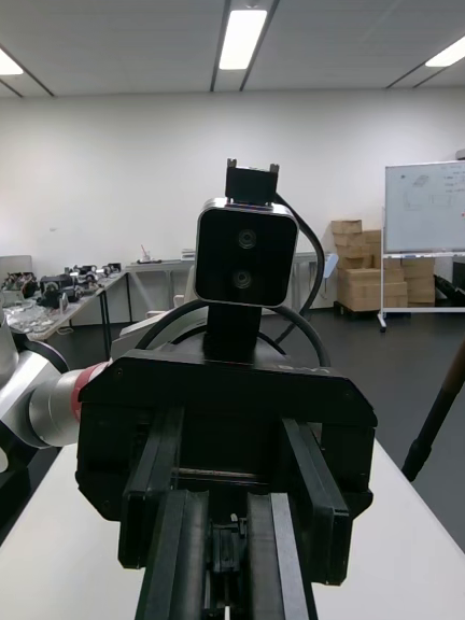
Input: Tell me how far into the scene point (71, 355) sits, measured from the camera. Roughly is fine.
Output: 13 ft
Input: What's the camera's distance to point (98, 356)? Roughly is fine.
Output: 13 ft
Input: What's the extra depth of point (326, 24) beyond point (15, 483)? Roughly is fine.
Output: 5 ft
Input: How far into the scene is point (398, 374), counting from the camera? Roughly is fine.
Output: 11 ft
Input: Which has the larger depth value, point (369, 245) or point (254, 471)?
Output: point (369, 245)
